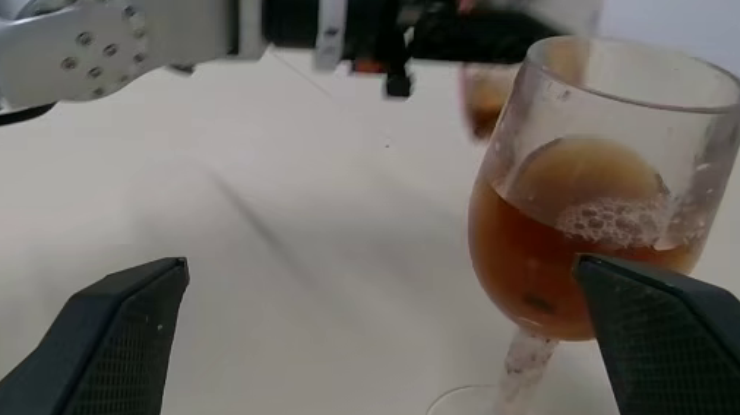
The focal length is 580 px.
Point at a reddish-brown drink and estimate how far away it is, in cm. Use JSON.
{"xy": [584, 195], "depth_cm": 15.9}
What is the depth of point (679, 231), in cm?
16.1
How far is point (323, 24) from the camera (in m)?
0.261
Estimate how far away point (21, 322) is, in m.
0.306
